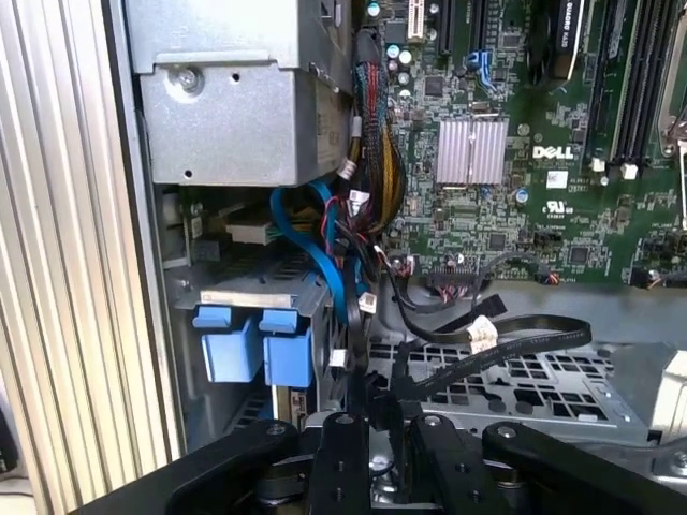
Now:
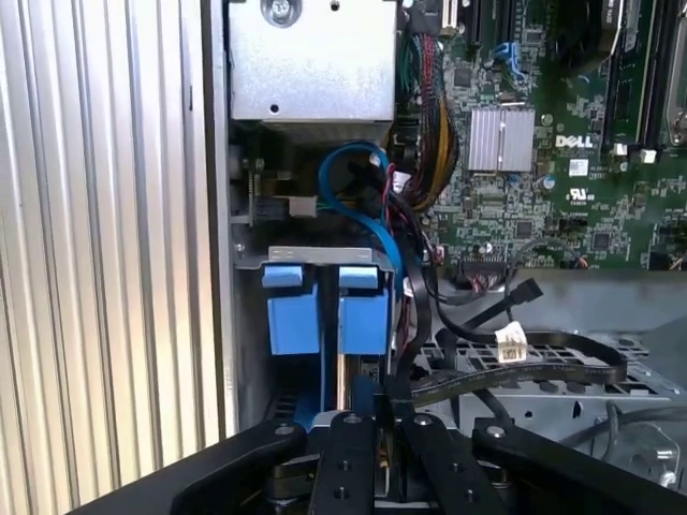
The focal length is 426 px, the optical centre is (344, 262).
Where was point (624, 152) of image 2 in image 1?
[601, 168]
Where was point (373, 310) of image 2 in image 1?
[294, 349]
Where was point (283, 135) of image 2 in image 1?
hidden
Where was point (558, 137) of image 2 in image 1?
[536, 148]
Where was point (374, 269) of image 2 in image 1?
[294, 314]
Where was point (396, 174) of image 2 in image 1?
[356, 193]
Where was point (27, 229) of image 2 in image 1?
[41, 228]
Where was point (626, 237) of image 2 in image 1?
[606, 252]
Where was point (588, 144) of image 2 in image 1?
[569, 155]
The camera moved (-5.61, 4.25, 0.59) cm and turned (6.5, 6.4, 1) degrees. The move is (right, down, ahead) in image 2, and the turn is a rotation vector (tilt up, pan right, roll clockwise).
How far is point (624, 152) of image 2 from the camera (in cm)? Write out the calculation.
Match in image 1: (601, 168)
Lens distortion: small
Without the rotation = (601, 168) rotated by (-6.5, -6.4, -1) degrees = (535, 218)
Parallax in x = 535 - 624 = -89 px
Pixels from centre = 535 - 344 = 191 px
Depth = (focal length * move right - pixels from centre * move ahead) / parallax = (426 * (-5.61) - 191 * 0.59) / (-89) = (-2389.86 - 112.69) / (-89) = -2502.55 / (-89) = 28.1 cm
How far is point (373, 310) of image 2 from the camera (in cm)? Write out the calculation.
Match in image 1: (294, 349)
Lens distortion: small
Without the rotation = (294, 349) rotated by (-6.5, -6.4, -1) degrees = (245, 404)
Parallax in x = 245 - 373 = -128 px
Pixels from centre = 245 - 344 = -99 px
Depth = (focal length * move right - pixels from centre * move ahead) / parallax = (426 * (-5.61) - (-99) * 0.59) / (-128) = (-2389.86 - (-58.41)) / (-128) = -2331.45 / (-128) = 18.2 cm
